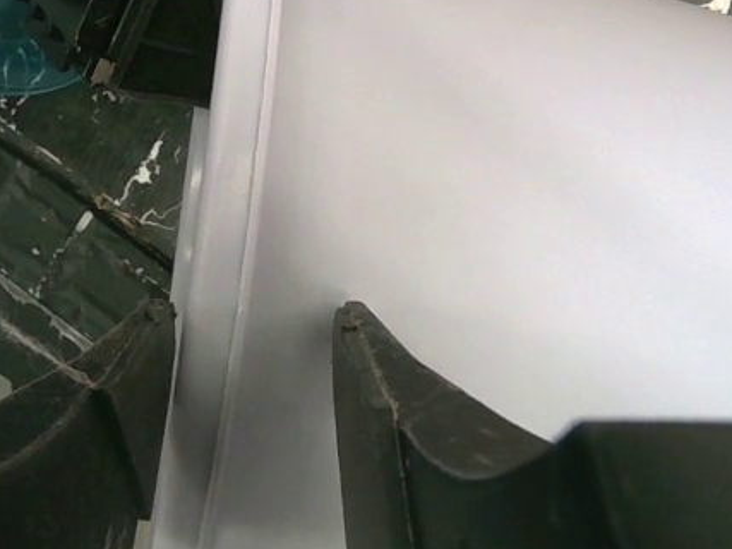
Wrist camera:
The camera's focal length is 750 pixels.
**Question:** How far to go forward till I'm level with the white container at [657, 210]?
**Answer:** About 3 centimeters.

**Question:** Measure the sideways offset of the white container at [657, 210] from the jaws.
**Answer:** Approximately 9 centimeters right.

